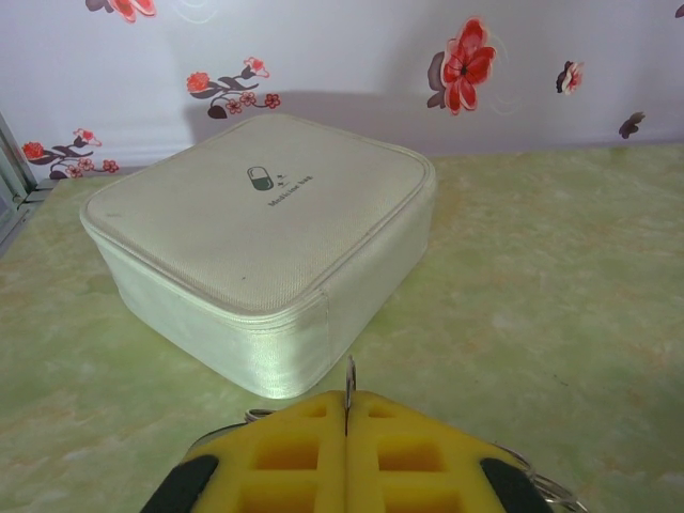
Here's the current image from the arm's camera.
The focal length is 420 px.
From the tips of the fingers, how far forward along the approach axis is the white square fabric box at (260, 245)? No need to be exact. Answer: 20cm
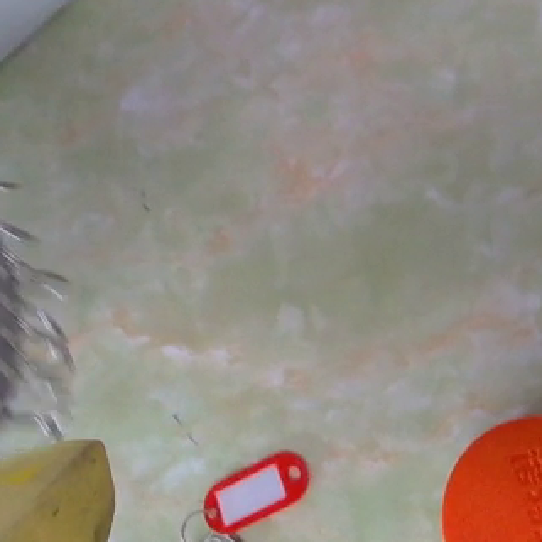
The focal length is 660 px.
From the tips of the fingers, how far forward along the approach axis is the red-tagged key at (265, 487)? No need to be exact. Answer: 14cm
